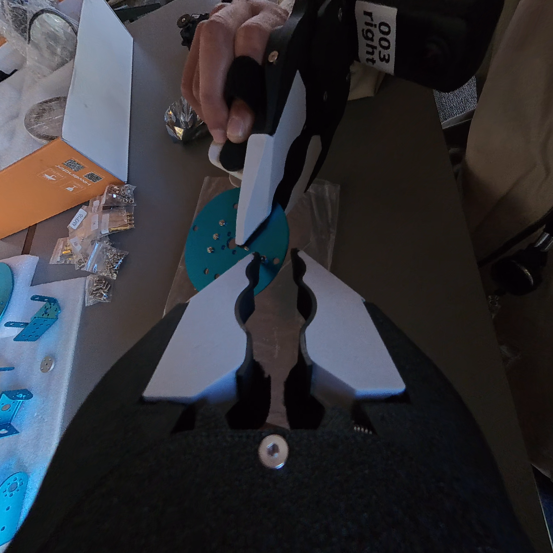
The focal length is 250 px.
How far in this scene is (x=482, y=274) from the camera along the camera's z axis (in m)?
0.23

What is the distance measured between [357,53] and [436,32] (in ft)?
0.20

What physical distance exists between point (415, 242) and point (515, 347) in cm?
14.1

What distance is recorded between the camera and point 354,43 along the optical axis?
0.17 meters

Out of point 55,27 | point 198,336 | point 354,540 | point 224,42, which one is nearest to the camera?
point 354,540

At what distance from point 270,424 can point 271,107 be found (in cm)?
23.3

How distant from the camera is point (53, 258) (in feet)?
1.22

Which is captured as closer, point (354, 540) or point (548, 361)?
point (354, 540)

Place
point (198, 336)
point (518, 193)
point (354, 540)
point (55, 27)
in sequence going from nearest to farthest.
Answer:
point (354, 540) → point (198, 336) → point (518, 193) → point (55, 27)

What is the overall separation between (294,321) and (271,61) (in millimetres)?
187

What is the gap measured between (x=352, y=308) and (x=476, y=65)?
0.543 ft

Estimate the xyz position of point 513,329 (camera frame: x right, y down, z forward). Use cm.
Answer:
(21.9, 4.9, 22.9)

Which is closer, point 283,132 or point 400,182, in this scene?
point 283,132

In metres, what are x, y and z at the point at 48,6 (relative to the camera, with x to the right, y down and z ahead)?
(-0.320, -0.378, 0.355)

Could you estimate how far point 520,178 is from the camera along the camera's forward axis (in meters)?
0.19

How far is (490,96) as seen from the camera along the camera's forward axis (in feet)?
0.64

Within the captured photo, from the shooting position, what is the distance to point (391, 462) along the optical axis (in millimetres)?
48

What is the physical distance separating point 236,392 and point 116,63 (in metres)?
0.56

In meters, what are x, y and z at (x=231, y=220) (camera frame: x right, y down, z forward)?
(-0.030, -0.038, 0.169)

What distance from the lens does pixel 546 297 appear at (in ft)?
0.64

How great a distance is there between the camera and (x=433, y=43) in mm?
140

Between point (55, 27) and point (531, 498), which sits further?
point (55, 27)

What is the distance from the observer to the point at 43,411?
0.30 meters
